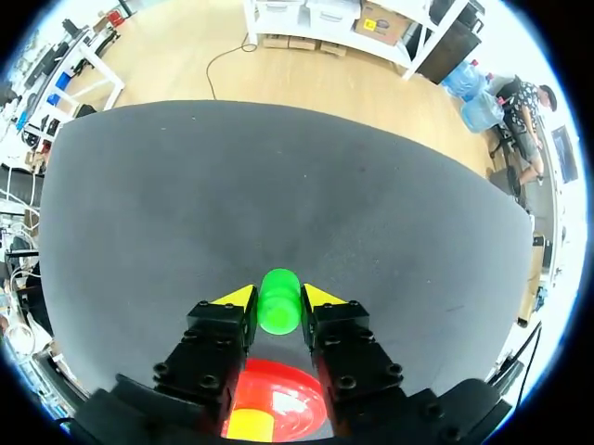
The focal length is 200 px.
Looking at the green cylinder at pixel column 278, row 301 and pixel column 293, row 49, the camera sits closer to the green cylinder at pixel column 278, row 301.
Comparing pixel column 401, row 283 and pixel column 319, row 89, the more distant object is pixel column 319, row 89.
From where the picture was taken, pixel column 426, row 148 is about 0.163 metres away.
For pixel column 446, row 219 versus pixel column 157, row 88, the deeper object is pixel column 157, row 88.
The z-distance from the camera to pixel column 136, row 223 is 0.155 metres.
The vector from the green cylinder at pixel column 278, row 301 to pixel column 401, row 283 has a length of 0.128 metres.
